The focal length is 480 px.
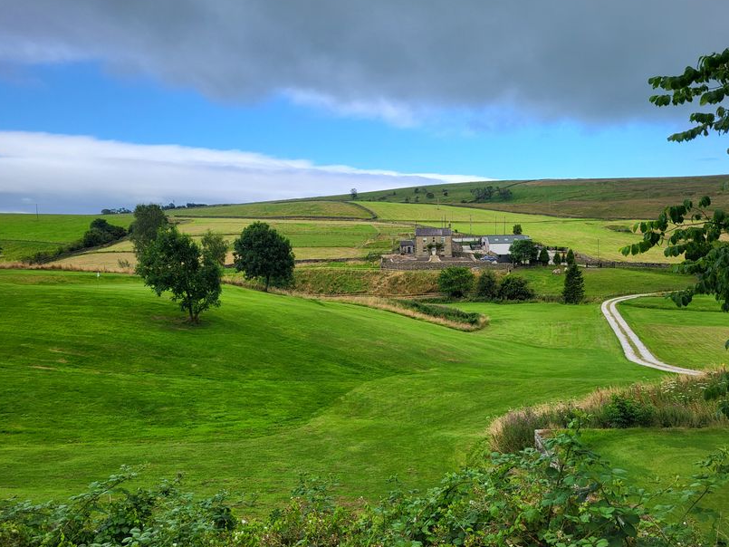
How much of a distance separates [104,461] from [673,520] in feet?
44.1

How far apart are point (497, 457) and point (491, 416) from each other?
13504 mm

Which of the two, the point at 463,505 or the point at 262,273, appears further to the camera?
the point at 262,273

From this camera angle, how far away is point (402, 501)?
7029 mm

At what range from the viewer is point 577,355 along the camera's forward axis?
133 feet

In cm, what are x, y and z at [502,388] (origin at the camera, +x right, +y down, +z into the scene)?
(713, 594, 2475)

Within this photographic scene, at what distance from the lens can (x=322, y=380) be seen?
1010 inches

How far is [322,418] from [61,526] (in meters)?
14.2

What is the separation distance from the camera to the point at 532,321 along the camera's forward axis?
60425 mm

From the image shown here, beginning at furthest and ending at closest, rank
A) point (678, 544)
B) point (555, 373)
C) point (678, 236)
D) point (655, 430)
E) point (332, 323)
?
point (332, 323) → point (555, 373) → point (655, 430) → point (678, 236) → point (678, 544)

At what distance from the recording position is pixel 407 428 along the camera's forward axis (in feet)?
61.0

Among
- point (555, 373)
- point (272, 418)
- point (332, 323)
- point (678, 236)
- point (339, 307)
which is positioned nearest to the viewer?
point (678, 236)

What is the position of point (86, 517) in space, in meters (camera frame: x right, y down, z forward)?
(-3.85, 3.38, 6.66)

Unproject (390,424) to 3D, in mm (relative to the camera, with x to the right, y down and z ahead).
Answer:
(1057, 6066, 19242)

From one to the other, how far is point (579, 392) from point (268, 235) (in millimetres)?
51861

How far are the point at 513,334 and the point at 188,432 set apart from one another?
137 ft

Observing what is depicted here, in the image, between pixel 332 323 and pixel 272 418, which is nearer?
pixel 272 418

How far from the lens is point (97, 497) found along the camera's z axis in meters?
6.83

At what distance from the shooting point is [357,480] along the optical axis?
1278 cm

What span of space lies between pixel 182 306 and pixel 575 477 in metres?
29.5

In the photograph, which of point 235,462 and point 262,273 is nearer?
point 235,462

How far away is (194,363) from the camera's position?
24.8 metres

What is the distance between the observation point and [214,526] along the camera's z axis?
6.21 meters
